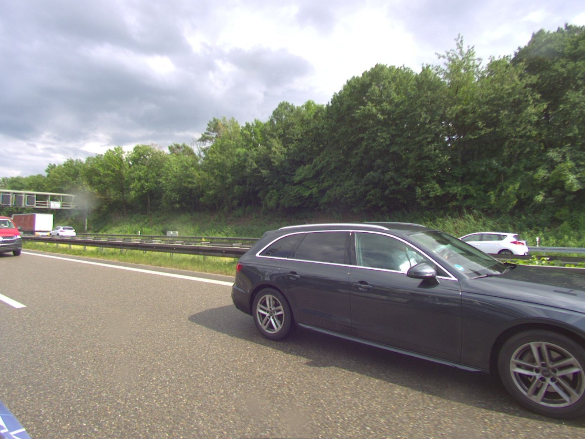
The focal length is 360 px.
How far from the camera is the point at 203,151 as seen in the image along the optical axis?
191ft

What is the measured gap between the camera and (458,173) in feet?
109

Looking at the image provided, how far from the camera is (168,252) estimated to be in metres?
12.7

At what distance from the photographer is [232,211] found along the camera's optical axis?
5584 cm

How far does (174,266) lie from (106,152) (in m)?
70.4

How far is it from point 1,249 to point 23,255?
1218mm

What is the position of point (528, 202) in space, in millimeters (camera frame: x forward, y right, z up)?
(30279, 18960, 1360)

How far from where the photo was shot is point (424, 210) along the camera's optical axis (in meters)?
35.0

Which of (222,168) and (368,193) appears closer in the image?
(368,193)

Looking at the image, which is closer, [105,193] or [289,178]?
[289,178]

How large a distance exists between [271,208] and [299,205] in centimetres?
417

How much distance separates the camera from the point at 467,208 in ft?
110

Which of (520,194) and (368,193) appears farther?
(368,193)

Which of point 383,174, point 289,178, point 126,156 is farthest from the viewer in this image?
point 126,156

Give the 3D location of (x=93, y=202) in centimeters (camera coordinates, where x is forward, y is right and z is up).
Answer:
(7582, -4239, 353)

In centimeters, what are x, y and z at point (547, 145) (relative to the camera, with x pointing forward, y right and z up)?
(3349, 2270, 646)

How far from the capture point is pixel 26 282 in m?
9.18

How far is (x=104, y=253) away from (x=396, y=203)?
28323 mm

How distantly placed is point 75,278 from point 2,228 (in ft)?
40.6

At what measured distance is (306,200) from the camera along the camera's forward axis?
4506cm

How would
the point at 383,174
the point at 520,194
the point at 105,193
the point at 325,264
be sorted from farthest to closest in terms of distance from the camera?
1. the point at 105,193
2. the point at 383,174
3. the point at 520,194
4. the point at 325,264

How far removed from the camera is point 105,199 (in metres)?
71.5

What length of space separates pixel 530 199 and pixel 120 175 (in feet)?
225
